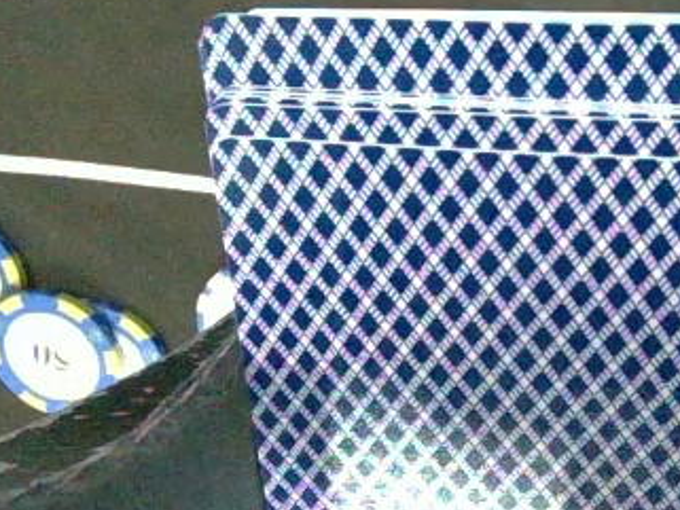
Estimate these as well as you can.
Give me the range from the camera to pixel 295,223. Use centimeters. Around 10.2 centimeters
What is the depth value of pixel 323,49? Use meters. Around 0.095 meters
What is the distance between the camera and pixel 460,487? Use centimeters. Around 11.1 centimeters
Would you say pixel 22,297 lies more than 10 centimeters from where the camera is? Yep
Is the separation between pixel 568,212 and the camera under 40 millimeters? Nope
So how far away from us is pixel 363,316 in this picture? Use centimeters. Around 10.4 centimeters
